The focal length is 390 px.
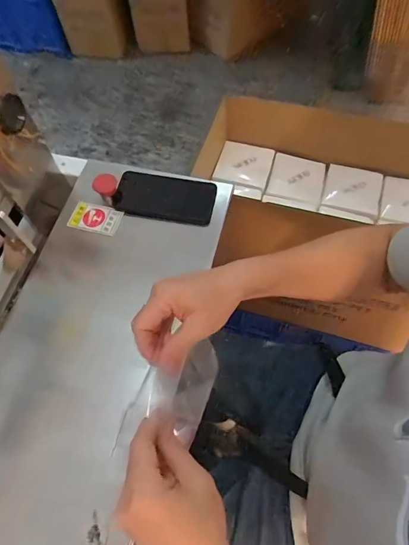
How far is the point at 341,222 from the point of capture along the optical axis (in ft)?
2.140

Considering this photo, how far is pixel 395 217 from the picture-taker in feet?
2.689

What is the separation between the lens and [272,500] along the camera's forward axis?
58.6 centimetres

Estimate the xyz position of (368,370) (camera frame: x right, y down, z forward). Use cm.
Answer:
(22.6, 13.6, 53.2)

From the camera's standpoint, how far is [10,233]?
503mm

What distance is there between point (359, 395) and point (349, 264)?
182 millimetres

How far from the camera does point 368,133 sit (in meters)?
0.795

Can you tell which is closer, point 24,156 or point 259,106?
point 24,156

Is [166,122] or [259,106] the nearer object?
[259,106]

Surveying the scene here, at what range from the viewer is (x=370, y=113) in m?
0.771

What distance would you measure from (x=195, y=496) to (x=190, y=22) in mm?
1933

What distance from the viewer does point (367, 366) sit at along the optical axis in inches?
21.58

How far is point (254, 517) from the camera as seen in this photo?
1.878 ft

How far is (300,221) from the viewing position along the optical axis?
0.666 m

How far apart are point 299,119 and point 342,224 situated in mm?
290

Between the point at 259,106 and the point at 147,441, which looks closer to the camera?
the point at 147,441

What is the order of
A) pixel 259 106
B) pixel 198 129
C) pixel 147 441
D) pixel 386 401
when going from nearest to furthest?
pixel 147 441 → pixel 386 401 → pixel 259 106 → pixel 198 129

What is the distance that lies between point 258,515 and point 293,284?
14.95 inches

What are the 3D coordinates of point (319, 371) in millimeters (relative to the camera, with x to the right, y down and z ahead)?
(199, 171, 668)

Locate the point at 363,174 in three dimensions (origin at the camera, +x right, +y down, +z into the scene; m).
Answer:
(0.350, -0.215, 0.850)

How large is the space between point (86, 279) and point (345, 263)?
471mm

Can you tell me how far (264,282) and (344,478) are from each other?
8.62 inches

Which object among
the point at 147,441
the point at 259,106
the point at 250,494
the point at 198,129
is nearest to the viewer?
the point at 147,441
